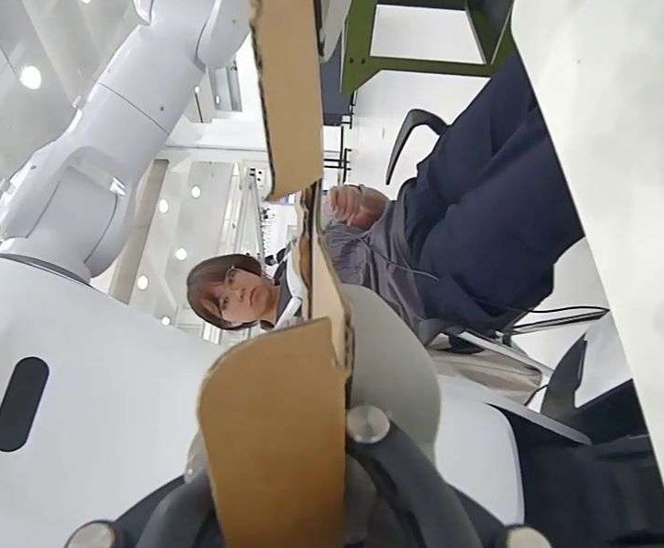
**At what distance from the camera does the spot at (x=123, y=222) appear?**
Approximately 497 millimetres.

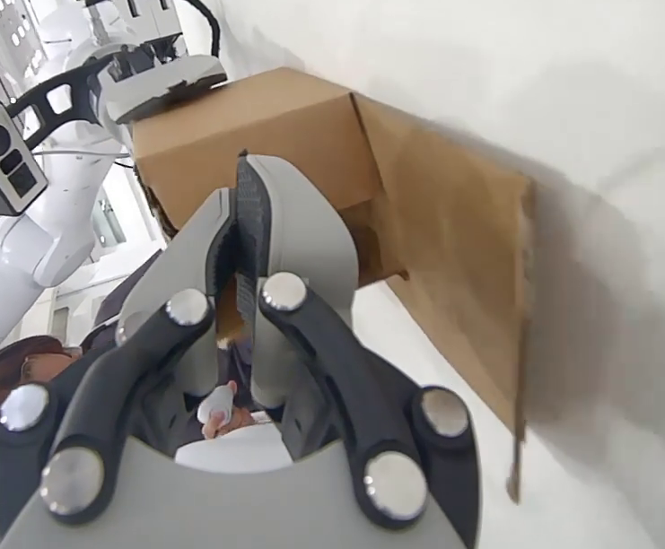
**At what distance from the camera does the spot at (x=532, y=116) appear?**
Approximately 76 millimetres.

